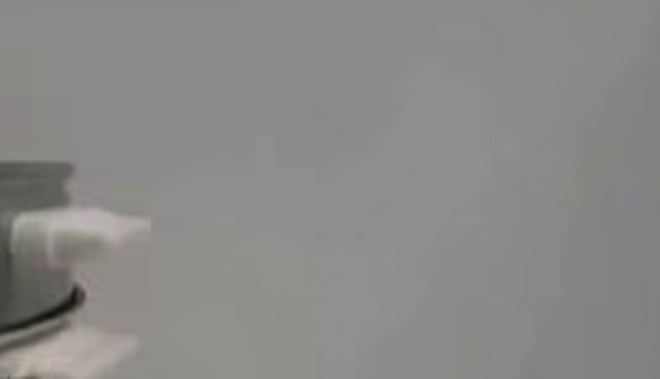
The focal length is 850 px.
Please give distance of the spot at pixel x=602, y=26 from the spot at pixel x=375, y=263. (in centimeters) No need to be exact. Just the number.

23

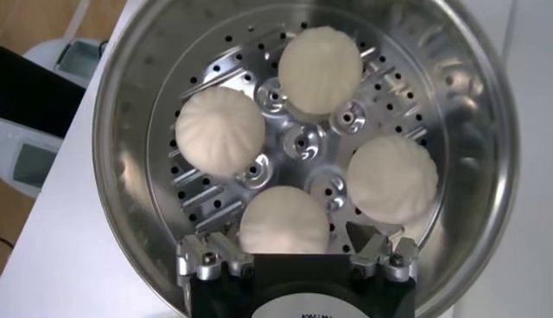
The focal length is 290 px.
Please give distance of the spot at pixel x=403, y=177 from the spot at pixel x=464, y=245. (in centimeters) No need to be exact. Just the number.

6

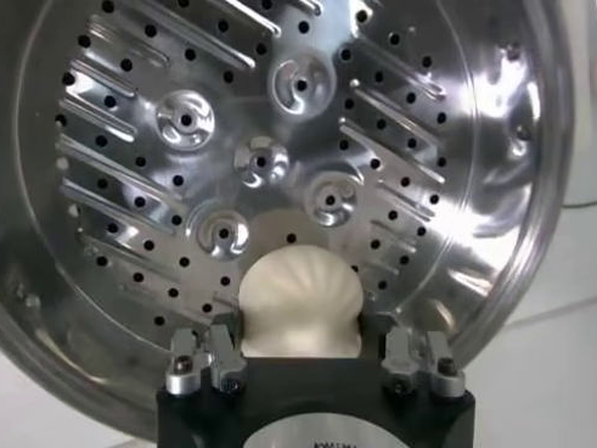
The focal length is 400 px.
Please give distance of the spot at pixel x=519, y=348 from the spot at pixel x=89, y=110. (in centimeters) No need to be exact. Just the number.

51

